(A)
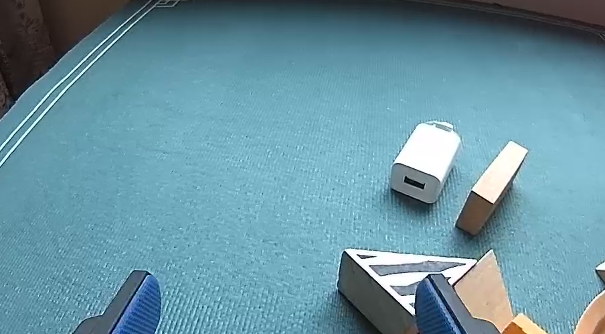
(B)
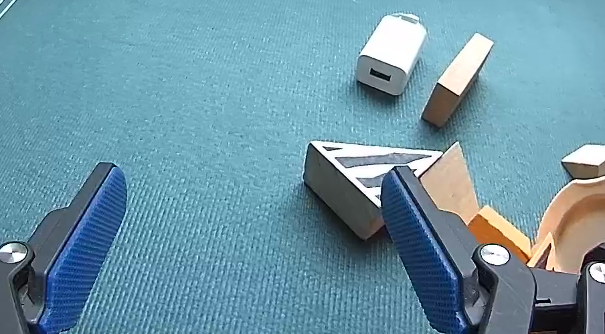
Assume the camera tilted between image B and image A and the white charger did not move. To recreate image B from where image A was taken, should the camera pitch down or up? down
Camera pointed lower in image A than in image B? no
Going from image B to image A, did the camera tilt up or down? up
